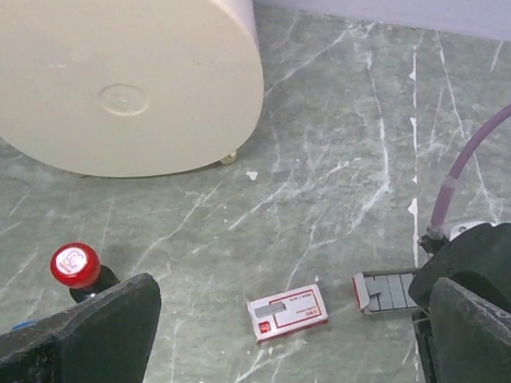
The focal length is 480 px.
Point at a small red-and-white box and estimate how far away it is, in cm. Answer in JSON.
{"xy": [285, 312], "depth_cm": 43.4}
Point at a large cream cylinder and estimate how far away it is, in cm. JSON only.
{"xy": [102, 60], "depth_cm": 34.0}
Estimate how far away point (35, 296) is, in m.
0.434
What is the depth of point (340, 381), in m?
0.427
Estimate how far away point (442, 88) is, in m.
0.600
